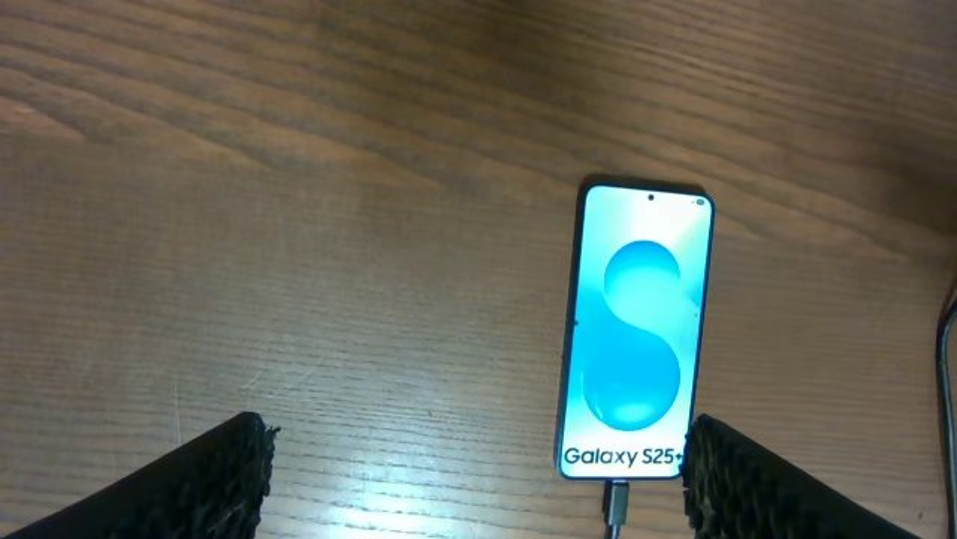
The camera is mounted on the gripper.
How far laterally do the gripper fingers have to travel to be aligned with the phone at (646, 217)? Reply in plain English.
For the phone at (646, 217): 8.7 centimetres to the right.
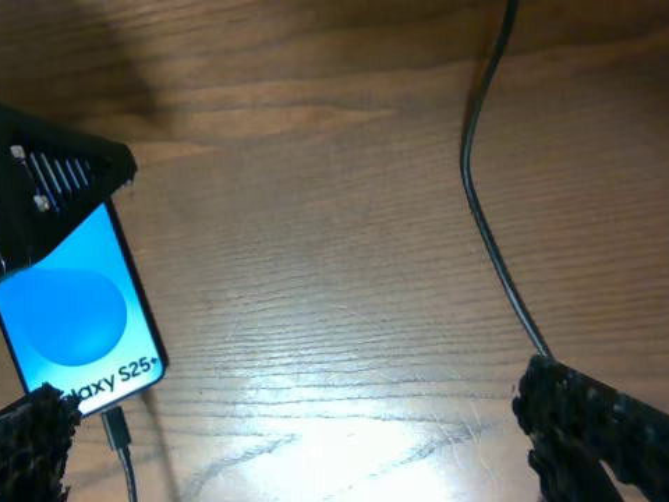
How far laterally do the gripper fingers have to travel to be aligned with the phone at (71, 306)? Reply in plain English.
For the phone at (71, 306): 12.9 centimetres to the left.
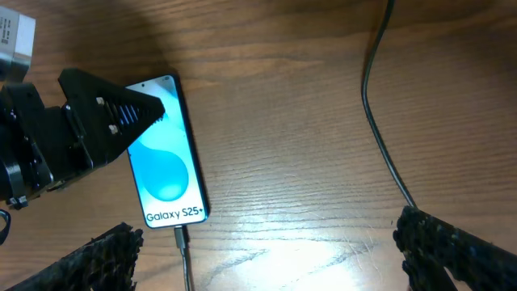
How far laterally do the gripper fingers have to travel to be aligned with the phone at (171, 189)? Reply in plain English.
For the phone at (171, 189): 9.1 centimetres to the left.
